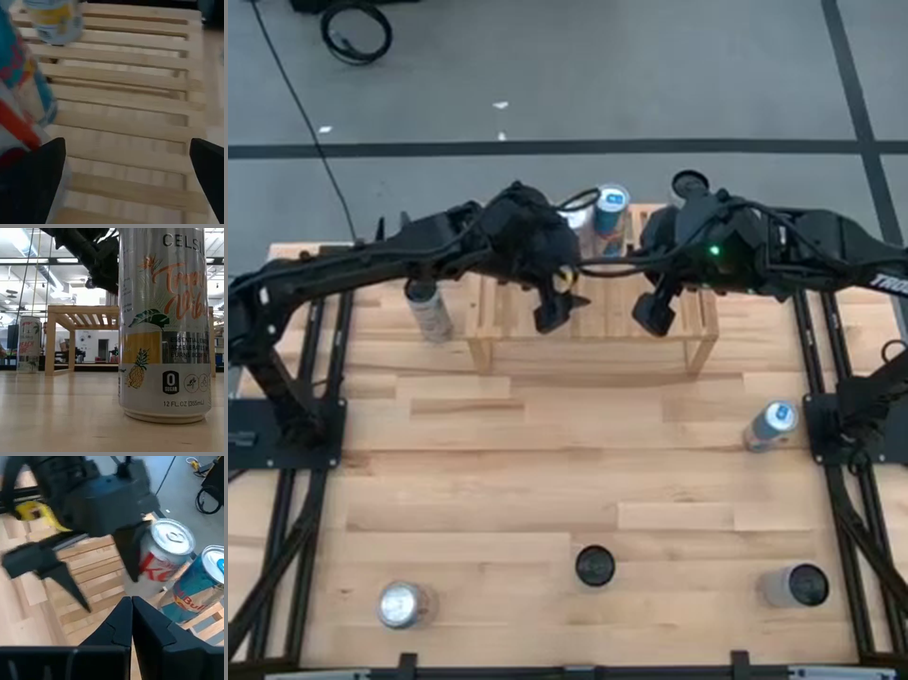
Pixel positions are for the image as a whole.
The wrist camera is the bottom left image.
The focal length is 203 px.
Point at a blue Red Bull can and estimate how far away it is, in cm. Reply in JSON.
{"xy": [208, 584], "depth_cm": 20.6}
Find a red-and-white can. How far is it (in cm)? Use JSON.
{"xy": [162, 552], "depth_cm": 22.5}
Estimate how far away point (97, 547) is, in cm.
36.3
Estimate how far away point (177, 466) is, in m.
2.605
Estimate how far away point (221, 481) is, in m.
2.112
